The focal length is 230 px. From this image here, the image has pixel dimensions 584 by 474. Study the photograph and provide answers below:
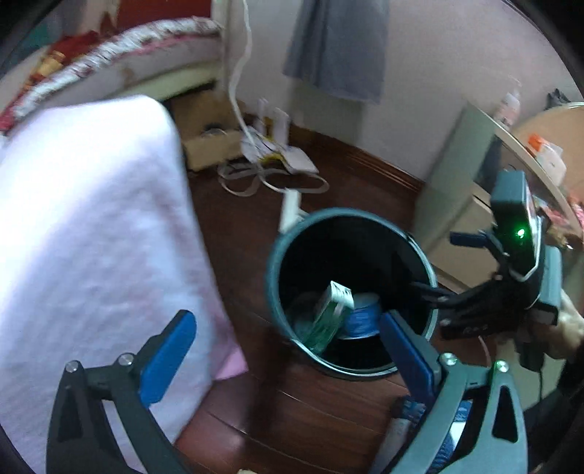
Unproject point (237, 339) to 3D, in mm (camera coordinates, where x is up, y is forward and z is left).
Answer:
(-194, 444, 103)

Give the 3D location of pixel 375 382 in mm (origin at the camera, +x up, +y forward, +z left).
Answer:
(-299, 408, -203)

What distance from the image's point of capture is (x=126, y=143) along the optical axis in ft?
0.295

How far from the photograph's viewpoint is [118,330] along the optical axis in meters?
0.119

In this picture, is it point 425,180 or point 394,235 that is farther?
point 425,180

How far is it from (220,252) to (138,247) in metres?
0.444

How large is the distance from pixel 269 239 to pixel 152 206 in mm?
476

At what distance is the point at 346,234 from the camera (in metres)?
0.368

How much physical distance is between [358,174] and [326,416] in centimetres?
79.8

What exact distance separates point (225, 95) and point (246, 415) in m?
1.124

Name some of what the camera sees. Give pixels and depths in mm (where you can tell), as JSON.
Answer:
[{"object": "green milk carton", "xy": [330, 314]}, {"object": "blue paper cup", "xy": [361, 319]}, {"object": "dark round trash bin", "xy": [272, 277], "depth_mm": 257}, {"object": "pink-white cloth", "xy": [80, 226]}]

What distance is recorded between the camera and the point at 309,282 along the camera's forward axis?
1.518 ft

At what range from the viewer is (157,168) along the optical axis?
0.369 ft

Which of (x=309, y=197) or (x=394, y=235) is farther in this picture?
(x=309, y=197)

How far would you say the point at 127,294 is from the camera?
0.123m

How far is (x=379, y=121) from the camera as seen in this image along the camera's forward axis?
64.6 centimetres

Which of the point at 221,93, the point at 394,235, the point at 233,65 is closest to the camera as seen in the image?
the point at 394,235

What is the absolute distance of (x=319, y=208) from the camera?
26.61 inches
